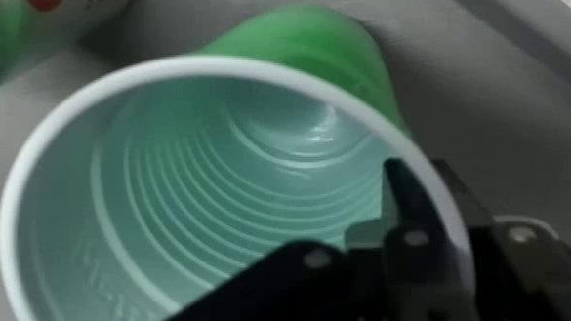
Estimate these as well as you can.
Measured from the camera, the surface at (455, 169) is 10.4 in away.
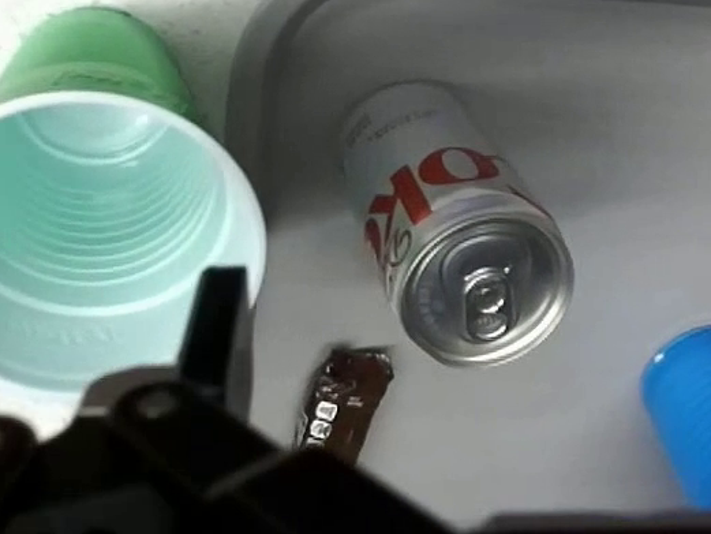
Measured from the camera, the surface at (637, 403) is 19.0 in away.
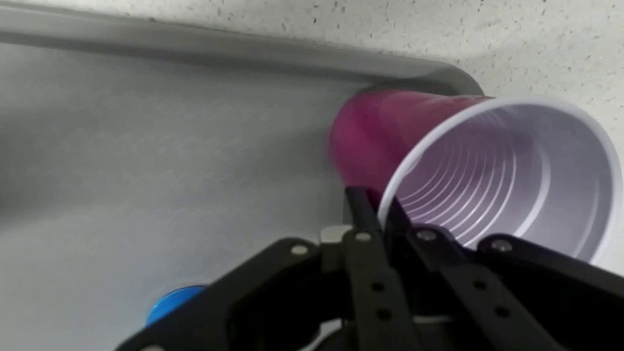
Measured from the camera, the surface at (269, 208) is 11.4 in away.
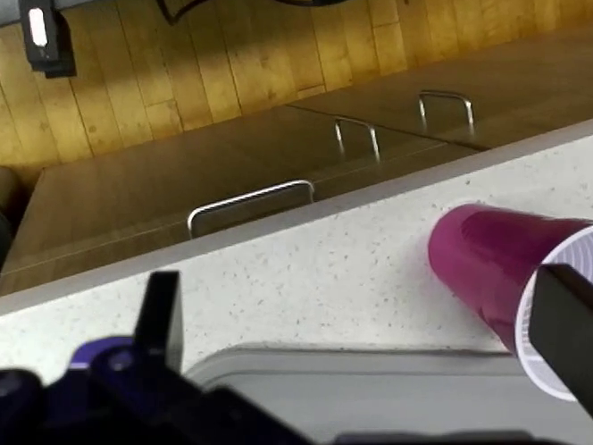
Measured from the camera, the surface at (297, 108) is 43.8 in away.
